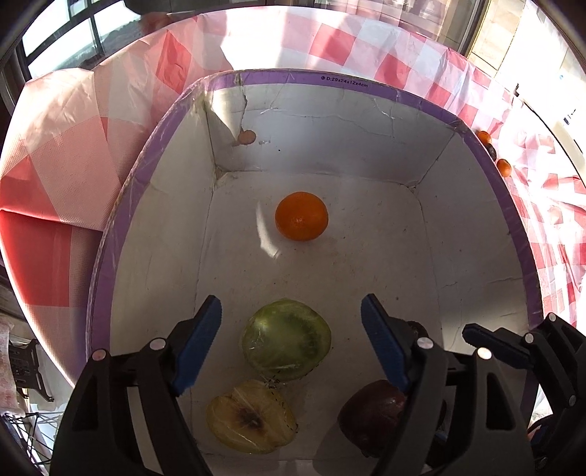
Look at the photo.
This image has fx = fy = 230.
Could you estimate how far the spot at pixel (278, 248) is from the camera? 20.9 cm
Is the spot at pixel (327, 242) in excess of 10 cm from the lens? yes
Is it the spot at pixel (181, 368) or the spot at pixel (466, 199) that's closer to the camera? the spot at pixel (181, 368)
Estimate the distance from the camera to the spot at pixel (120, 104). 8.5 cm
